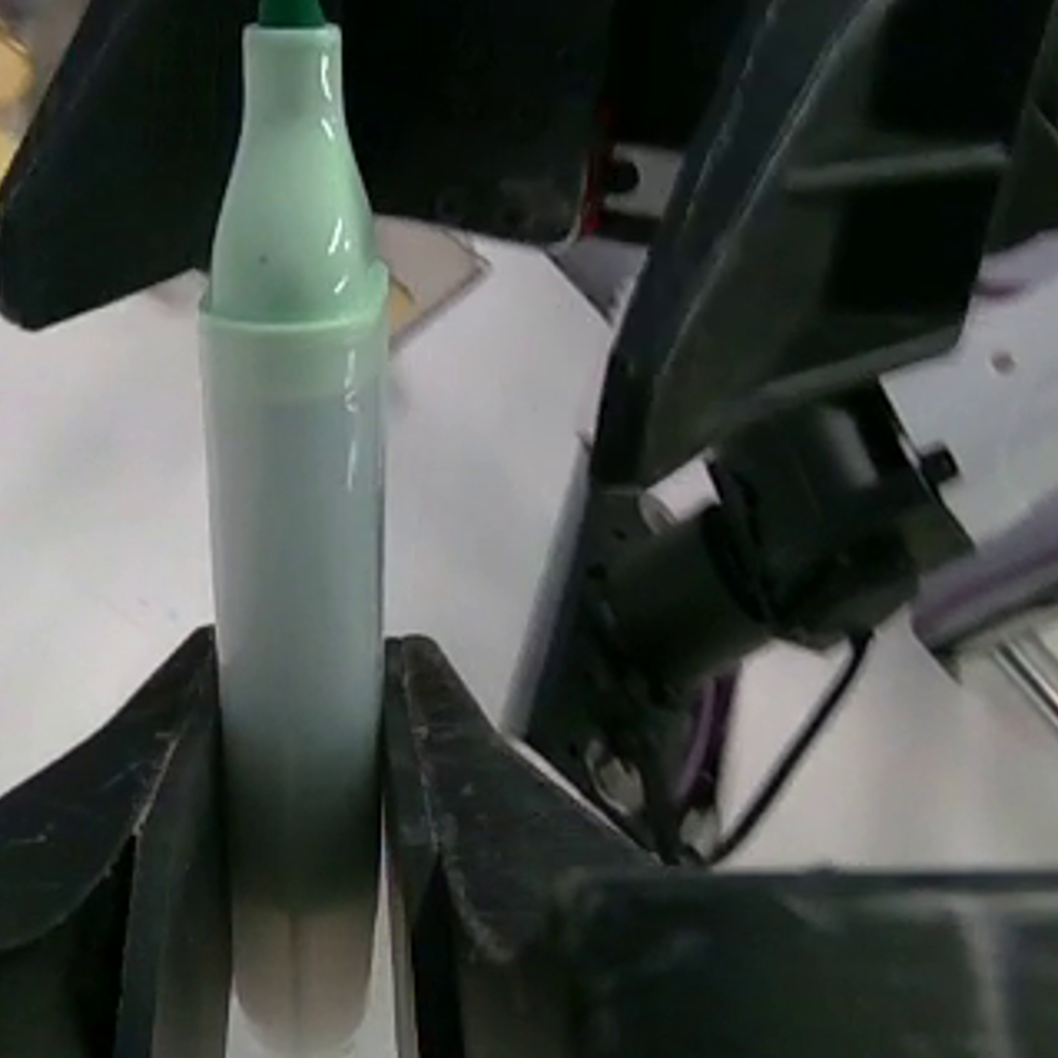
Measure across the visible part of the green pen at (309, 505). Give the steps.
True size ≈ 1.4 cm
Edges: (210, 505), (383, 505)
Size in pixels = 383 - 210 = 173 px
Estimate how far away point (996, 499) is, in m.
0.43
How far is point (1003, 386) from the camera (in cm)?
42.5
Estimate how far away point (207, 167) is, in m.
0.16
